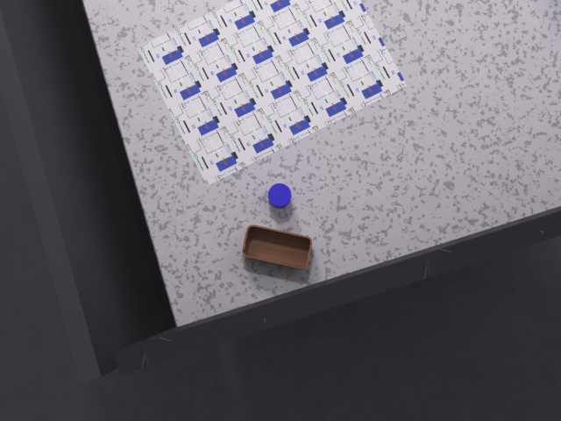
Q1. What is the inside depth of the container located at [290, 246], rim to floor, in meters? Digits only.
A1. 0.017

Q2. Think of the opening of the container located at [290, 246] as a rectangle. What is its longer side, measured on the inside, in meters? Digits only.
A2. 0.080

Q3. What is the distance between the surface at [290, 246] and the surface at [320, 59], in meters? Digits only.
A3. 0.254

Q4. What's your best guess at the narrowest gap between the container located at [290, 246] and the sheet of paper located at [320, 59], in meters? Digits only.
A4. 0.073

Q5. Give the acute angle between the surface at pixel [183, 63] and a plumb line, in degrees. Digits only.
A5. 90

